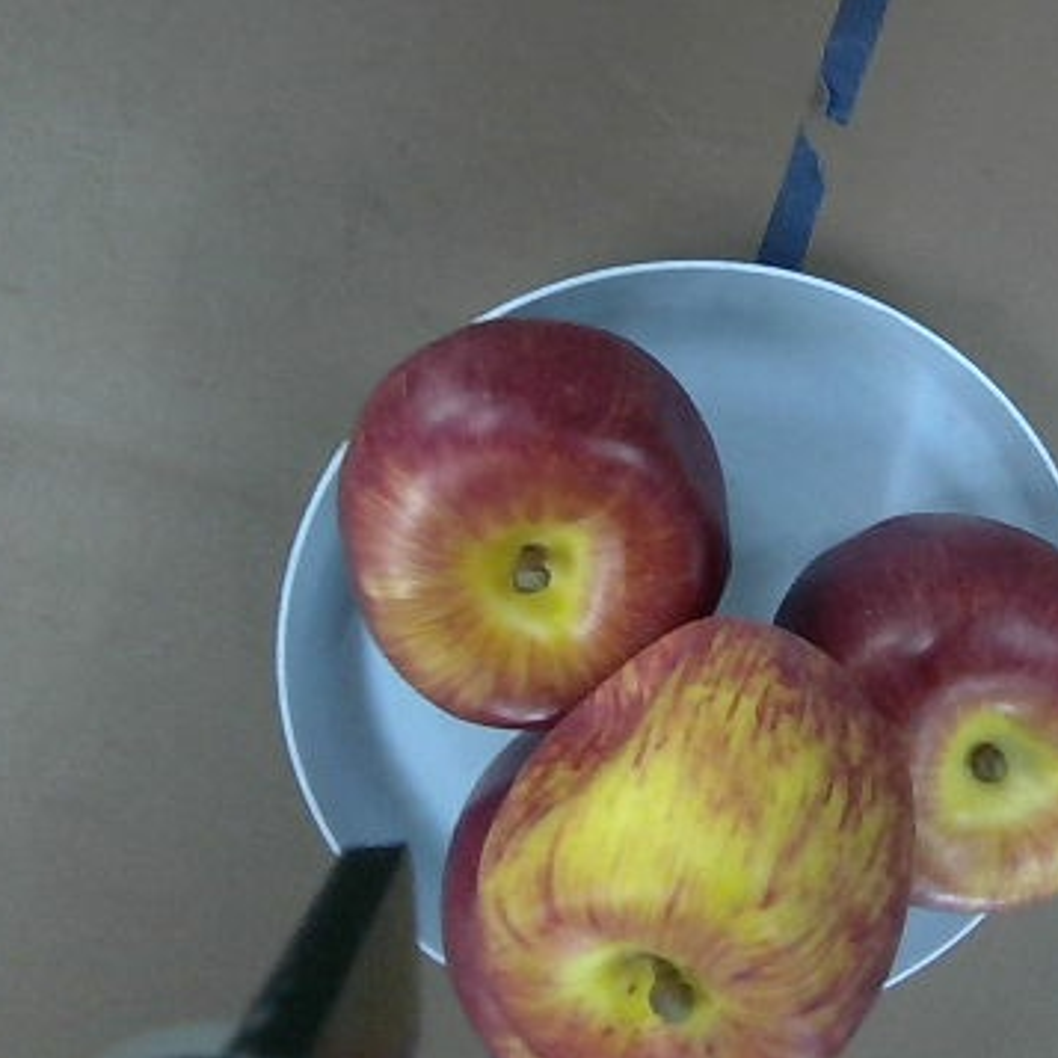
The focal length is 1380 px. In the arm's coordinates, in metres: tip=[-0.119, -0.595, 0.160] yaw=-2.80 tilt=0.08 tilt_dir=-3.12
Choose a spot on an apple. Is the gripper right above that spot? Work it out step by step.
Apple: pixel (531, 490)
Spot straight below the gripper: (784, 716)
Offset right in the image ≈ -0.040 m
Offset up in the image ≈ 0.027 m
Image right, in the arm's axes = (cos(yaw), sin(yaw)) = (cos(-2.80), sin(-2.80)) = (-0.942, -0.335)
Image up, in the arm's axes = (-sin(yaw), cos(yaw)) = (0.335, -0.942)
Move = offset right × image right + offset up × image up = -0.040 × (-0.942, -0.335) + 0.027 × (0.335, -0.942) = (0.047, -0.012) m
New position = tip + move = (-0.119, -0.595) + (0.047, -0.012) = (-0.072, -0.607) m
Distance to move = √(0.047² + (-0.012)²) = 0.049 m
Lined up (within 0.02 m)? 0.049 ≥ 0.02, so no
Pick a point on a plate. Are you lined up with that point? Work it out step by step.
Plate: pixel (849, 419)
Spot straight below the gripper: (784, 716)
Offset right in the image ≈ 0.026 m
Offset up in the image ≈ 0.028 m
Image right, in the arm's axes = (cos(yaw), sin(yaw)) = (cos(-2.80), sin(-2.80)) = (-0.942, -0.335)
Image up, in the arm's axes = (-sin(yaw), cos(yaw)) = (0.335, -0.942)
Move = offset right × image right + offset up × image up = 0.026 × (-0.942, -0.335) + 0.028 × (0.335, -0.942) = (-0.015, -0.035) m
New position = tip + move = (-0.119, -0.595) + (-0.015, -0.035) = (-0.134, -0.630) m
Distance to move = √((-0.015)² + (-0.035)²) = 0.038 m
Lined up (within 0.02 m)? 0.038 ≥ 0.02, so no
